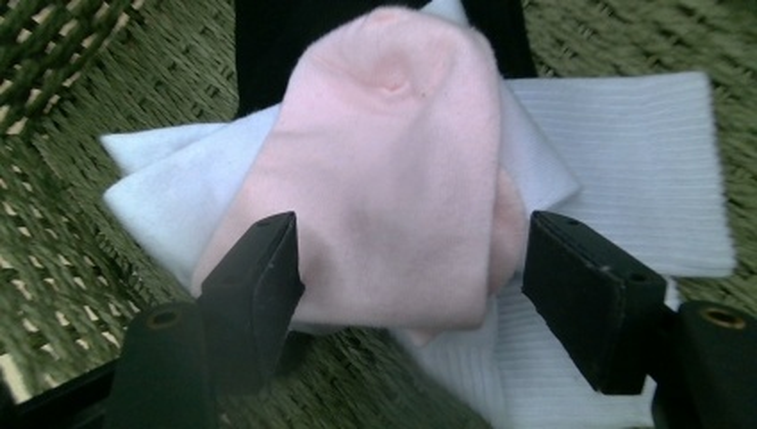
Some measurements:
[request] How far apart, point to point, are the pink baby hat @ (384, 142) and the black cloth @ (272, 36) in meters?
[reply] 0.085 metres.
